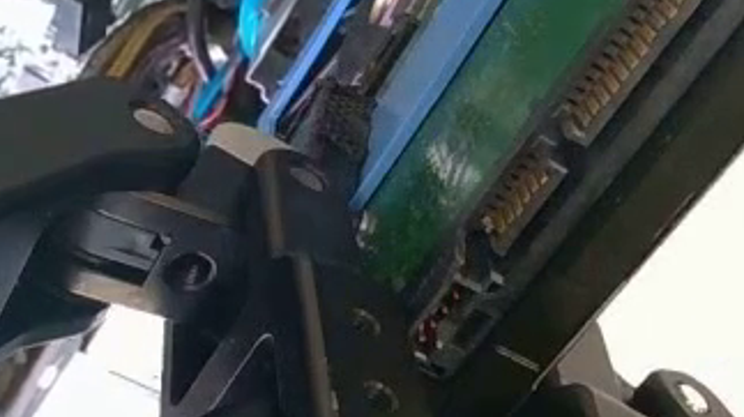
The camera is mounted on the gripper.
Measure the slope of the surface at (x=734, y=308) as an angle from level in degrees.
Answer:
0
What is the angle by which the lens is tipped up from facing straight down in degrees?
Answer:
33
